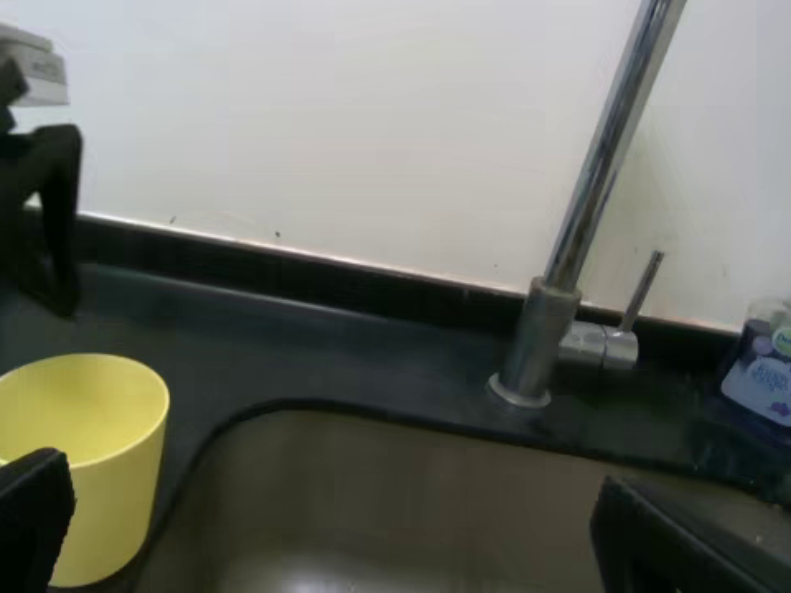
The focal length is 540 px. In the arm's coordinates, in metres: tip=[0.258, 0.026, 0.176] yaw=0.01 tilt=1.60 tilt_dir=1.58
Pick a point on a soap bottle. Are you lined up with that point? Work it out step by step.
Soap bottle: pixel (780, 371)
Going straight down, the gripper lands: below the picture
Gap right in the picture ≈ 0.340 m
Gap up in the picture ≈ 0.263 m
Picture right, in the arm's axes = (cos(yaw), sin(yaw)) = (cos(0.01), sin(0.01)) = (1.000, 0.010)
Picture up, in the arm's axes = (-sin(yaw), cos(yaw)) = (-0.010, 1.000)
Move = gap right × picture right + gap up × picture up = 0.340 × (1.000, 0.010) + 0.263 × (-0.010, 1.000) = (0.337, 0.266) m
New position = tip + move = (0.258, 0.026) + (0.337, 0.266) = (0.595, 0.292) m
Length of the move = √(0.337² + 0.266²) = 0.429 m
Lined up (within 0.02 m)? 0.429 ≥ 0.02, so no
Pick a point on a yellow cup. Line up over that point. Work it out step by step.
Yellow cup: pixel (71, 437)
Going straight down, the gripper lands: below the picture
Gap right in the picture ≈ -0.118 m
Gap up in the picture ≈ 0.132 m
Picture right, in the arm's axes = (cos(yaw), sin(yaw)) = (cos(0.01), sin(0.01)) = (1.000, 0.010)
Picture up, in the arm's axes = (-sin(yaw), cos(yaw)) = (-0.010, 1.000)
Move = gap right × picture right + gap up × picture up = -0.118 × (1.000, 0.010) + 0.132 × (-0.010, 1.000) = (-0.119, 0.131) m
New position = tip + move = (0.258, 0.026) + (-0.119, 0.131) = (0.139, 0.157) m
Length of the move = √((-0.119)² + 0.131²) = 0.177 m
Already lined up (within 0.02 m)? 0.177 ≥ 0.02, so no
